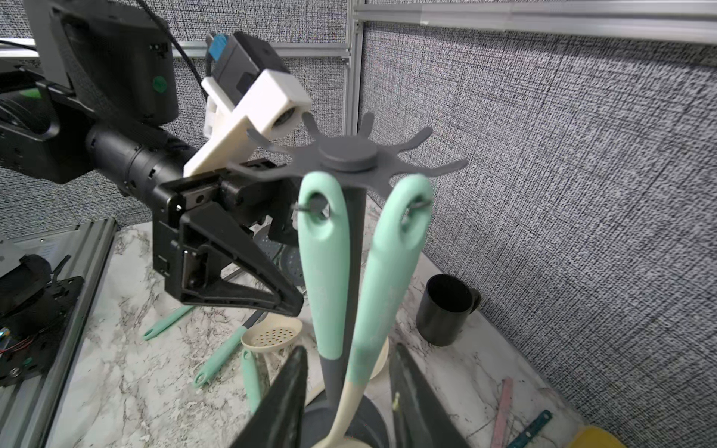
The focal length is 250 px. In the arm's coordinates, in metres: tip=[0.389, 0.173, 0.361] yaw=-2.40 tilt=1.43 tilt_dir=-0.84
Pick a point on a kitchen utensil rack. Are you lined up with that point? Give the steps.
Kitchen utensil rack: pixel (349, 149)
Where the gripper would land if lowered vertically: below the picture
Gap right in the picture ≈ -0.004 m
Gap up in the picture ≈ 0.059 m
Picture right, in the arm's axes = (cos(yaw), sin(yaw)) = (cos(-2.40), sin(-2.40)) = (-0.737, -0.675)
Picture up, in the arm's axes = (-sin(yaw), cos(yaw)) = (0.675, -0.737)
Move = gap right · picture right + gap up · picture up = -0.004 · (-0.737, -0.675) + 0.059 · (0.675, -0.737) = (0.043, -0.041) m
Goal = tip + move = (0.389, 0.173) + (0.043, -0.041) = (0.432, 0.132) m
Length of the move = √(0.043² + (-0.041)²) = 0.059 m
Lined up (within 0.02 m)? 0.059 ≥ 0.02, so no
